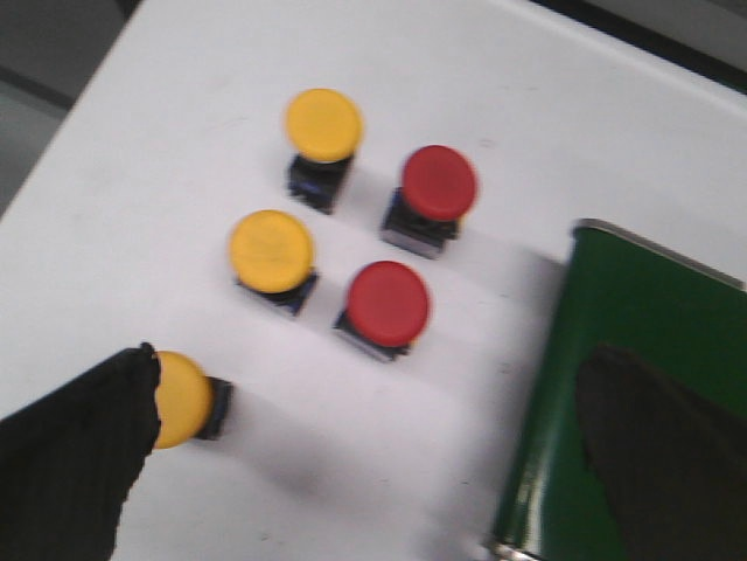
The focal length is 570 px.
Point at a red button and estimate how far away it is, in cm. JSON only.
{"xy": [388, 295], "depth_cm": 25.2}
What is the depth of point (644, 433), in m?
0.082
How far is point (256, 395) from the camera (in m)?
0.305
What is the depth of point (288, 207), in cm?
33.7
